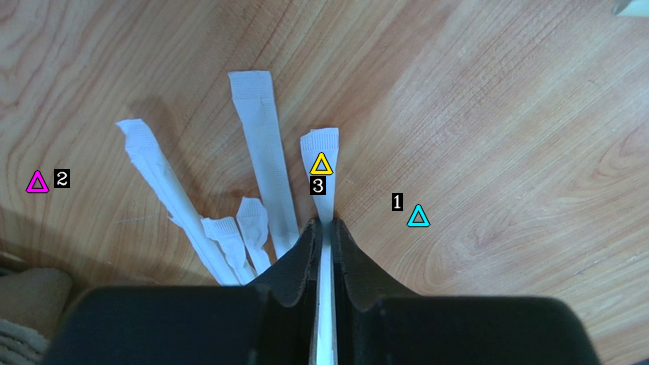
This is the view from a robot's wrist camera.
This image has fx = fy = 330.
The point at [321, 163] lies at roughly thirteen centimetres from the camera.
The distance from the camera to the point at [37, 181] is fourteen centimetres.
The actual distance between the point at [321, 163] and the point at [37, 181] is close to thirteen centimetres.
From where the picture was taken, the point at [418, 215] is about fifteen centimetres away.
